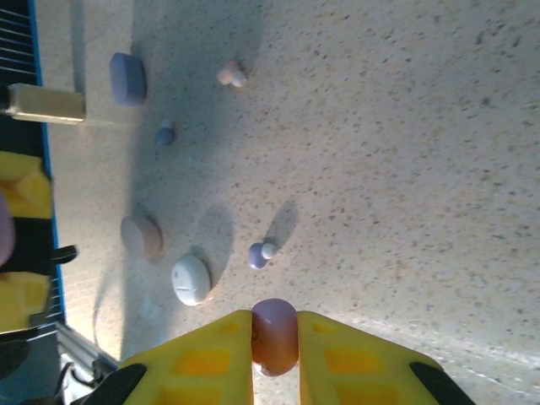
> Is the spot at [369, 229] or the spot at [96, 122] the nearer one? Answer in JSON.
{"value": "spot at [369, 229]"}
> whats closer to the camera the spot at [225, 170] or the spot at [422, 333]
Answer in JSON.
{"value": "spot at [422, 333]"}
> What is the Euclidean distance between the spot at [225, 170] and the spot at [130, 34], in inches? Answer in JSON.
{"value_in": 9.2}
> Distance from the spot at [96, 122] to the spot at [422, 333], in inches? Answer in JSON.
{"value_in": 19.0}
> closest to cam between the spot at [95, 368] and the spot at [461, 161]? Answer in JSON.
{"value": "spot at [461, 161]"}
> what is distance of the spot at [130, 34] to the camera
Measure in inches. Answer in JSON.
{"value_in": 15.4}
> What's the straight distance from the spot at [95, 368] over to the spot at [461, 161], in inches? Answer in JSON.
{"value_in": 23.9}
